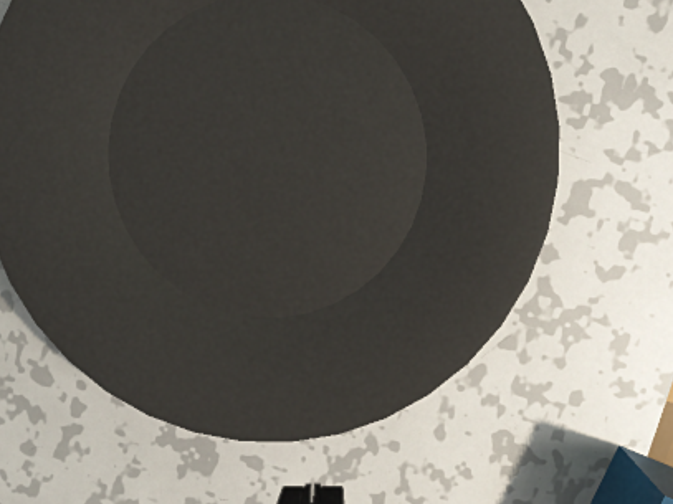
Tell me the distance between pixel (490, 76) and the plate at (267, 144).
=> Pixel (490, 76) and the plate at (267, 144) sit about 4 inches from each other.
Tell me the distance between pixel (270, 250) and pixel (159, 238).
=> Pixel (270, 250) and pixel (159, 238) sit about 2 inches from each other.
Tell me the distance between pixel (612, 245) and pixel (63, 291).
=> Pixel (612, 245) and pixel (63, 291) sit about 9 inches from each other.
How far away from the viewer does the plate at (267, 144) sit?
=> The distance between the lens and the plate at (267, 144) is 10 inches.
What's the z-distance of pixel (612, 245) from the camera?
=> The range from the camera to pixel (612, 245) is 10 inches.
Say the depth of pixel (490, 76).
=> Pixel (490, 76) appears at a camera distance of 10 inches.
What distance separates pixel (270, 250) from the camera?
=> In camera coordinates, pixel (270, 250) has a depth of 11 inches.
